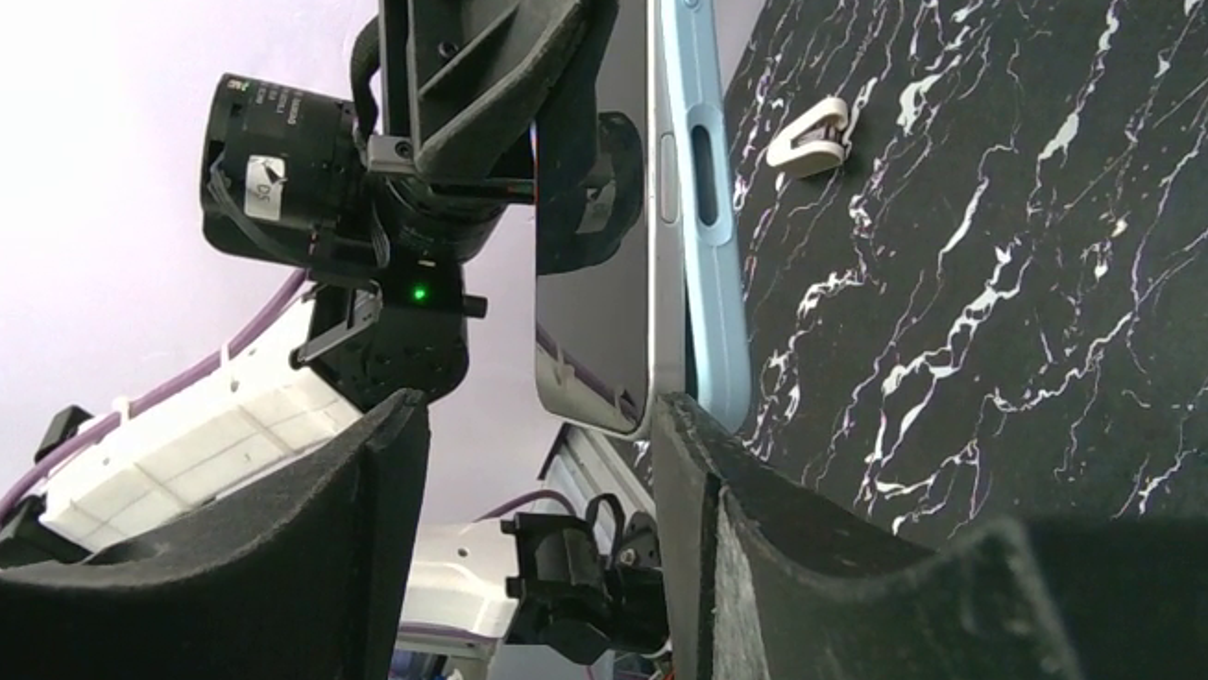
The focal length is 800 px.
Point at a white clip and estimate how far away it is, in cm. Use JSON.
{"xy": [808, 148], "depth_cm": 58.8}
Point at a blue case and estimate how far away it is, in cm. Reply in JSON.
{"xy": [704, 287], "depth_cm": 14.9}
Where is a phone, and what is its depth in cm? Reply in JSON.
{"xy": [612, 268], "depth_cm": 16.7}
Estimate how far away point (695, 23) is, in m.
0.15
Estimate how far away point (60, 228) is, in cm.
66.1
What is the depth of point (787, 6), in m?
0.72
